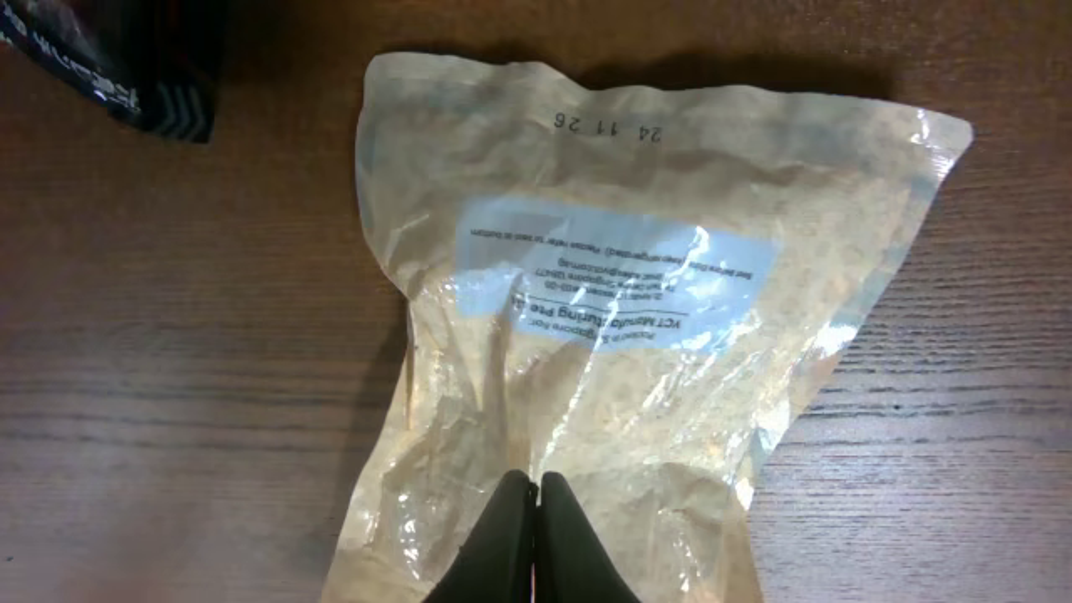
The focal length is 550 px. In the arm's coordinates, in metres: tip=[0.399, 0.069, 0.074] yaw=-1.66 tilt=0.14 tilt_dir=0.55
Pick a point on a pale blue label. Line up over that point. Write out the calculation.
Pale blue label: pixel (618, 288)
Where the gripper would land: (548, 369)
Gap right in the picture ≈ 0.017 m
Gap up in the picture ≈ 0.023 m
Picture right, in the arm's axes = (cos(yaw), sin(yaw)) = (cos(-1.66), sin(-1.66)) = (-0.089, -0.996)
Picture up, in the arm's axes = (-sin(yaw), cos(yaw)) = (0.996, -0.089)
Move = gap right × picture right + gap up × picture up = 0.017 × (-0.089, -0.996) + 0.023 × (0.996, -0.089) = (0.021, -0.019) m
Target = tip + move = (0.399, 0.069) + (0.021, -0.019) = (0.420, 0.050) m
Length of the move = √(0.021² + (-0.019)²) = 0.028 m
Lined up before moving (within 0.02 m)? 0.028 ≥ 0.02, so no
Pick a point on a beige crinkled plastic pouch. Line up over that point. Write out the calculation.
Beige crinkled plastic pouch: pixel (672, 453)
Where the gripper would land: (548, 369)
Gap right in the picture ≈ 0.037 m
Gap up in the picture ≈ -0.029 m
Picture right, in the arm's axes = (cos(yaw), sin(yaw)) = (cos(-1.66), sin(-1.66)) = (-0.089, -0.996)
Picture up, in the arm's axes = (-sin(yaw), cos(yaw)) = (0.996, -0.089)
Move = gap right × picture right + gap up × picture up = 0.037 × (-0.089, -0.996) + (-0.029) × (0.996, -0.089) = (-0.032, -0.034) m
Target = tip + move = (0.399, 0.069) + (-0.032, -0.034) = (0.367, 0.035) m
Length of the move = √((-0.032)² + (-0.034)²) = 0.047 m
Lined up before moving (within 0.02 m)? 0.047 ≥ 0.02, so no
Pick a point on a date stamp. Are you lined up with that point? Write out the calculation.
Date stamp: pixel (612, 124)
Where the gripper would land: (548, 369)
Gap right in the picture ≈ 0.014 m
Gap up in the picture ≈ 0.063 m
Picture right, in the arm's axes = (cos(yaw), sin(yaw)) = (cos(-1.66), sin(-1.66)) = (-0.089, -0.996)
Picture up, in the arm's axes = (-sin(yaw), cos(yaw)) = (0.996, -0.089)
Move = gap right × picture right + gap up × picture up = 0.014 × (-0.089, -0.996) + 0.063 × (0.996, -0.089) = (0.062, -0.020) m
Target = tip + move = (0.399, 0.069) + (0.062, -0.020) = (0.461, 0.049) m
Length of the move = √(0.062² + (-0.020)²) = 0.065 m
Lined up (within 0.02 m)? 0.065 ≥ 0.02, so no
